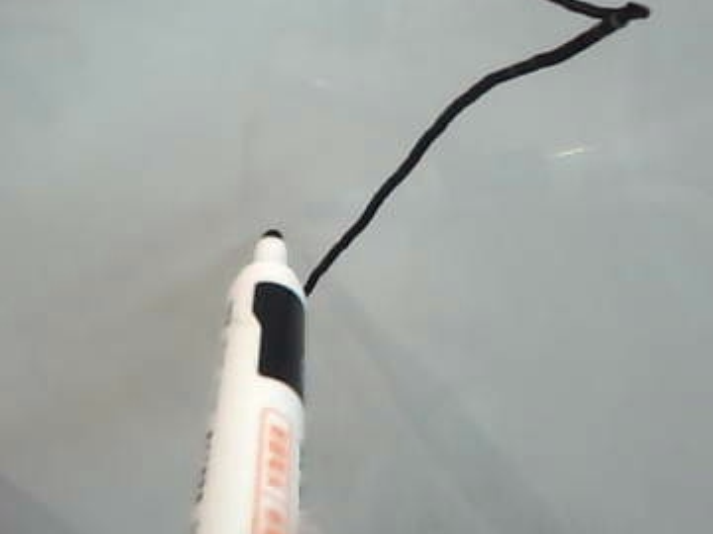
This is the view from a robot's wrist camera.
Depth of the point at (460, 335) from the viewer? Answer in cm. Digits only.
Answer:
18.4
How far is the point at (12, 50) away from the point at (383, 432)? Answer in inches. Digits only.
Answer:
5.3
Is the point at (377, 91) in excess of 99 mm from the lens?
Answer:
Yes.
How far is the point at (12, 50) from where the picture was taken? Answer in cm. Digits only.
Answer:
22.8
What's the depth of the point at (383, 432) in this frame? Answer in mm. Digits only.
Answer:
208
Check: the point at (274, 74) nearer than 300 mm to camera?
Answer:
Yes.
